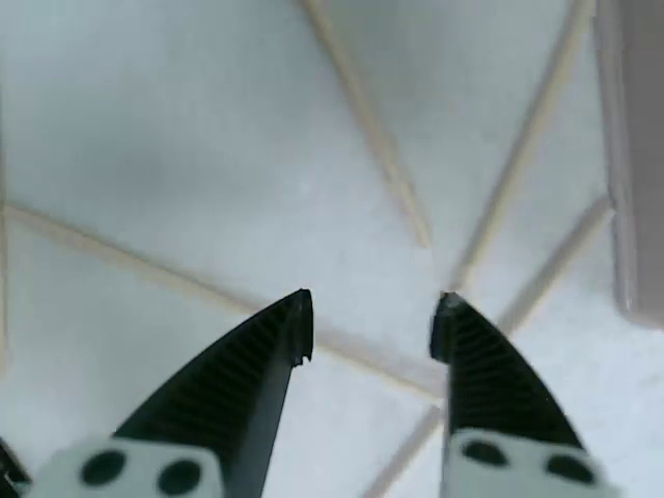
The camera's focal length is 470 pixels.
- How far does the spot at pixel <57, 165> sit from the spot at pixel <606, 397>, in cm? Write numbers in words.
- twenty-four centimetres
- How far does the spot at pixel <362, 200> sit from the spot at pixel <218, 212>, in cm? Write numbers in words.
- five centimetres
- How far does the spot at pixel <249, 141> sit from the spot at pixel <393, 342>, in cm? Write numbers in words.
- ten centimetres
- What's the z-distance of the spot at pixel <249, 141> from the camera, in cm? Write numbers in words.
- seventeen centimetres
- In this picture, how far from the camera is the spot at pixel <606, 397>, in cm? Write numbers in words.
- twenty-one centimetres
